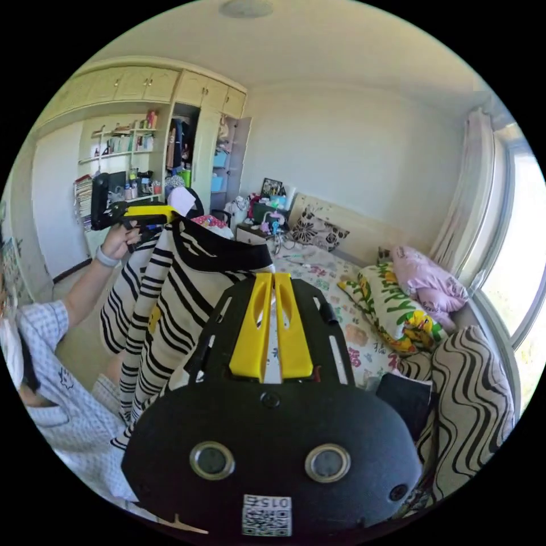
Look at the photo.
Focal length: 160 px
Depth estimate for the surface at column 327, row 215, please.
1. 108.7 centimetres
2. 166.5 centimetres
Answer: 2.
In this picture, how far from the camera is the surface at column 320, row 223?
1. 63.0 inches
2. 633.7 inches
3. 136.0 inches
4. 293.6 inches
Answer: 1.
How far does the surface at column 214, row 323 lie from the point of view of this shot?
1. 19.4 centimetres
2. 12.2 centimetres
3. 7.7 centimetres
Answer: 3.
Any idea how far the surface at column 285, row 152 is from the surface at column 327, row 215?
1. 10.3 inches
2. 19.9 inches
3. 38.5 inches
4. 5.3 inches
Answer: 3.
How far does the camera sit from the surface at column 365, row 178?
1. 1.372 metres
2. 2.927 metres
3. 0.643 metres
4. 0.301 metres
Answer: 1.
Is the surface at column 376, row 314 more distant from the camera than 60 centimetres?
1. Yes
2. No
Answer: 1.
